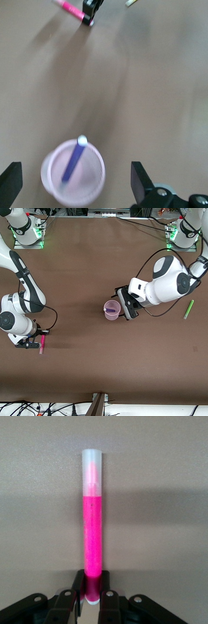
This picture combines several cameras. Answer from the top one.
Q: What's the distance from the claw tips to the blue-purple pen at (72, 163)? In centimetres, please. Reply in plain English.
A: From the end effector fingertips to the blue-purple pen at (72, 163) it is 12.2 centimetres.
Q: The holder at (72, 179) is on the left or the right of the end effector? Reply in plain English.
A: Horizontally, the holder at (72, 179) is offset from the gripper to the left.
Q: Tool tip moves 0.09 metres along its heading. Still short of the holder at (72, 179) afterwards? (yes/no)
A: yes
